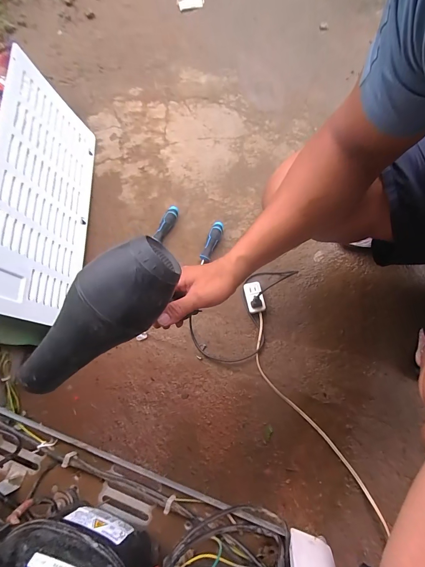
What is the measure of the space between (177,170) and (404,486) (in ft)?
3.305

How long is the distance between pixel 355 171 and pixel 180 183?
62.9 centimetres

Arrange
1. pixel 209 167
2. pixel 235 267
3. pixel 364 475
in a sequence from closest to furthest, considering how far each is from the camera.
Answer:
1. pixel 235 267
2. pixel 364 475
3. pixel 209 167

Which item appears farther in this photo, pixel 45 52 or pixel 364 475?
pixel 45 52

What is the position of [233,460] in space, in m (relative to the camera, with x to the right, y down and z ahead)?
(0.052, 0.415, 0.628)

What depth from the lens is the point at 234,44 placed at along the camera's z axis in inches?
42.54

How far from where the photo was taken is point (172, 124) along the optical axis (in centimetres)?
97.5

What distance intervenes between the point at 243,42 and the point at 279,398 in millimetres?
1181

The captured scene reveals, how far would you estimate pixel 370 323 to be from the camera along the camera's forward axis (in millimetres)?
680

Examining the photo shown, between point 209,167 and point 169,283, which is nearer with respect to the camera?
point 169,283

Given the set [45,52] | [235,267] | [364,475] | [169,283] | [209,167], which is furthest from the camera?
[45,52]

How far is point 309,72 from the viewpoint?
0.956 metres

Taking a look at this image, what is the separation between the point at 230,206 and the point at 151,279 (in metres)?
0.624

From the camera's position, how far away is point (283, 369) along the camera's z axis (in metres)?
0.666

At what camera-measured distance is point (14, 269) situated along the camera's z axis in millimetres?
662

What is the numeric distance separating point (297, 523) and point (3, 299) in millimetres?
777

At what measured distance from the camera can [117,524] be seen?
0.316 m

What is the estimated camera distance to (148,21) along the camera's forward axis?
1.041 metres

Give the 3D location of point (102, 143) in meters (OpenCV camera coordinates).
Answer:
(-0.322, -0.422, 0.991)

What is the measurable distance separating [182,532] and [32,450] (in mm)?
236

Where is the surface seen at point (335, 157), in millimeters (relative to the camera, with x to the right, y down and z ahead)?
(154, -153, 352)

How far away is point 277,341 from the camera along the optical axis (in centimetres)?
70.0
